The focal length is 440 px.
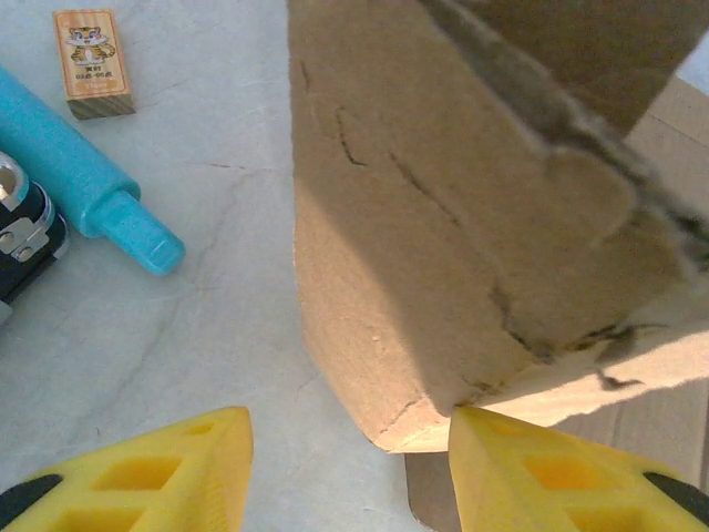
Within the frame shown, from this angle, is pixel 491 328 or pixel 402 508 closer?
pixel 491 328

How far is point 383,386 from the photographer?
0.124m

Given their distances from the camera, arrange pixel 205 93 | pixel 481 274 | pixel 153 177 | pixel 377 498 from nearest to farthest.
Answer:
pixel 481 274
pixel 377 498
pixel 153 177
pixel 205 93

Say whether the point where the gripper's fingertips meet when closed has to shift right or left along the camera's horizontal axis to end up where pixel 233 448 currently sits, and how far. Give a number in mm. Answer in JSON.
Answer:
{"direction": "left", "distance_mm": 22}

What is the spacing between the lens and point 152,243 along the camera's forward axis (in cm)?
18.2

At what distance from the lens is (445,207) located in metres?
0.061

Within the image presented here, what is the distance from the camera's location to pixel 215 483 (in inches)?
2.79

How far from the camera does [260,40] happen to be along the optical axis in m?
0.266

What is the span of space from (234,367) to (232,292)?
35mm

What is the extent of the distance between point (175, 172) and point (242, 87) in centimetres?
6.8

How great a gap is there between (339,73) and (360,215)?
0.026 m

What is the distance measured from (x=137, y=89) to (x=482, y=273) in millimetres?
239

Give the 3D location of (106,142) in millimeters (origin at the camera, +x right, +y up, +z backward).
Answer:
(-122, 63, -218)

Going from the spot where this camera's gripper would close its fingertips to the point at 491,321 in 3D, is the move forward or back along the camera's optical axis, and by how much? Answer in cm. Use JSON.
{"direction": "back", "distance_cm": 2.6}

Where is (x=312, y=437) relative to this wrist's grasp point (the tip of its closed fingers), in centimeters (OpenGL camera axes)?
(-1.6, -3.8, -9.3)

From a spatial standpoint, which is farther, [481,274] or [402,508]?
[402,508]

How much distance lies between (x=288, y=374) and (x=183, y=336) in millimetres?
49

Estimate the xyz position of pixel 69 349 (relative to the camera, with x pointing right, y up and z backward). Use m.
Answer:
(-0.116, -0.034, -0.180)

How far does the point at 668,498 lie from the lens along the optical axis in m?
0.059

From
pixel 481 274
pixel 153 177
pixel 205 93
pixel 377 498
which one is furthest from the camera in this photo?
pixel 205 93

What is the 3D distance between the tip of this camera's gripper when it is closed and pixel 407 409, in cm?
3.0

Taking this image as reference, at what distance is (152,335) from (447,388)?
14.3 centimetres

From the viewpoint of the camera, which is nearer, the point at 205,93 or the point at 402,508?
the point at 402,508

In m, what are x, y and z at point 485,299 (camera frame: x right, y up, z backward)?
(0.021, -0.005, -0.065)

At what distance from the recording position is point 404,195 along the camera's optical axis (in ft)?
0.217

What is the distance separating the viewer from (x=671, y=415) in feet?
0.734

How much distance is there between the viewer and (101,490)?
0.202 feet
